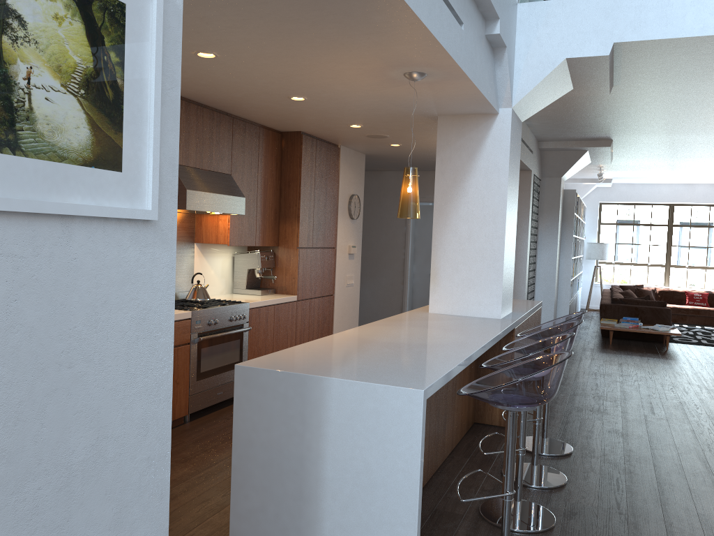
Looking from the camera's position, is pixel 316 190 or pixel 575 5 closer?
pixel 575 5

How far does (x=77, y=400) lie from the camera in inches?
44.8

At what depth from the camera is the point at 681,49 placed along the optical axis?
15.4ft

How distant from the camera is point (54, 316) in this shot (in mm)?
1080

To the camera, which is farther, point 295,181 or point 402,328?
point 295,181

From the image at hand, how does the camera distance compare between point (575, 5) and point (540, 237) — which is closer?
point (575, 5)

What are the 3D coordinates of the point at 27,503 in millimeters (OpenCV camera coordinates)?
(-561, 401, 1052)

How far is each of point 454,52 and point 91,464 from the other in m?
3.05

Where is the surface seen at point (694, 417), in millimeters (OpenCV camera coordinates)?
(2983, 1323, 5472)

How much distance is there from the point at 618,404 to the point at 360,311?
4.58 metres

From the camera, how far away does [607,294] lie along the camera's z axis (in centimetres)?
1232

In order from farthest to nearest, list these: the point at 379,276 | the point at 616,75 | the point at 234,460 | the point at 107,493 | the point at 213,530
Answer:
the point at 379,276 → the point at 616,75 → the point at 213,530 → the point at 234,460 → the point at 107,493

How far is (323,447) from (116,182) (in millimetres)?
1791

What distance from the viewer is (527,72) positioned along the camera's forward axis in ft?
15.9

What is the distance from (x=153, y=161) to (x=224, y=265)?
4.87m

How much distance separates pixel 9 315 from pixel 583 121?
753cm

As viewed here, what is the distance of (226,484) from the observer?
3608 millimetres

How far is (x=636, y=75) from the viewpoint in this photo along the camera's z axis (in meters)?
5.43

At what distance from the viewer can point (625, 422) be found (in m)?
5.23

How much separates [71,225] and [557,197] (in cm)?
943

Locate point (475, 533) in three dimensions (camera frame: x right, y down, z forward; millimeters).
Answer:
(600, 1338, 3119)

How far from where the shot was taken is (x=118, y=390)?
4.06 feet

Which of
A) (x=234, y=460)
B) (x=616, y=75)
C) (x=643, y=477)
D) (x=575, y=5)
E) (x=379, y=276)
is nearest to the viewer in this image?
(x=234, y=460)
